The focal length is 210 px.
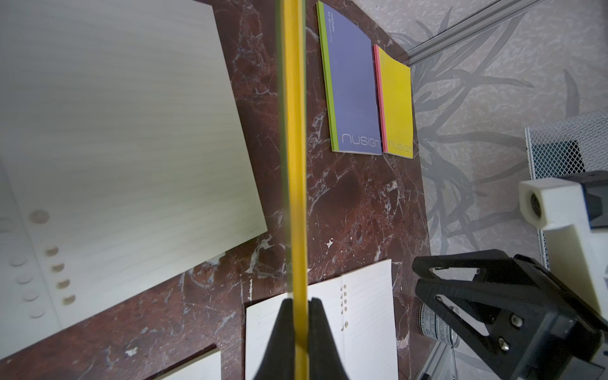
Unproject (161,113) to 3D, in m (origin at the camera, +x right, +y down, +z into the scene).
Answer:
(-0.110, -0.055, 0.167)

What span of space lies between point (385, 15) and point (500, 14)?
0.27m

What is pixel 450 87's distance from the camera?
590 millimetres

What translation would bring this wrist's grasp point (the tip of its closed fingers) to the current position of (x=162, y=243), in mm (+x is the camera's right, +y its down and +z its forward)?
(-105, -13, 65)

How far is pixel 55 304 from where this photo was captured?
0.12 m

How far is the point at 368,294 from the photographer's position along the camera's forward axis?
0.34 metres

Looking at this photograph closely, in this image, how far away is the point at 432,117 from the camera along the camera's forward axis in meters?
0.63

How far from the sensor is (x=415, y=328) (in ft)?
1.52

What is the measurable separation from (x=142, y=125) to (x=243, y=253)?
0.13 m

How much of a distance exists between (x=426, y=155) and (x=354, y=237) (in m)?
0.46

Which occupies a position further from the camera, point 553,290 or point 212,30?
point 212,30

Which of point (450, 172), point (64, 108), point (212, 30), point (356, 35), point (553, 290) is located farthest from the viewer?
point (450, 172)

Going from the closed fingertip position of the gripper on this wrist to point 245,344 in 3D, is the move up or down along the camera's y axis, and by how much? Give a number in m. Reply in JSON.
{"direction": "down", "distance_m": 0.085}

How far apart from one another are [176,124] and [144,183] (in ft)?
0.17

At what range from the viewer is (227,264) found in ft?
0.64

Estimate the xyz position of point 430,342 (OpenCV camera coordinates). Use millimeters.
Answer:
(309, 346, 513)

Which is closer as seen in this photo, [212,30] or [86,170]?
[86,170]

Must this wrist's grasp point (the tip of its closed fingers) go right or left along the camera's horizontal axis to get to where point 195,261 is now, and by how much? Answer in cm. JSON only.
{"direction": "left", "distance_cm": 8.7}

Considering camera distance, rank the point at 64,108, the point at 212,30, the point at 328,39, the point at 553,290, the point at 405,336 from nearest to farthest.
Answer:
the point at 64,108 < the point at 553,290 < the point at 212,30 < the point at 328,39 < the point at 405,336

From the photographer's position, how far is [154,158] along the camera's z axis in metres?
0.16

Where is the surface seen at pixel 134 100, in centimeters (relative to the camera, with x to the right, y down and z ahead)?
(-12.3, -6.1, 15.5)

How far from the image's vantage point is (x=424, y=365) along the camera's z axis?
1.561 ft

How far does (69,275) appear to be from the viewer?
0.416 feet

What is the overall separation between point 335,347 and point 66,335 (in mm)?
166

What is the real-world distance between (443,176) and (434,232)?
0.528 ft

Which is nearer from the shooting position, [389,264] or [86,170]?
[86,170]

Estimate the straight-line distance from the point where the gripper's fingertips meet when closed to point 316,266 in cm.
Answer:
18.4
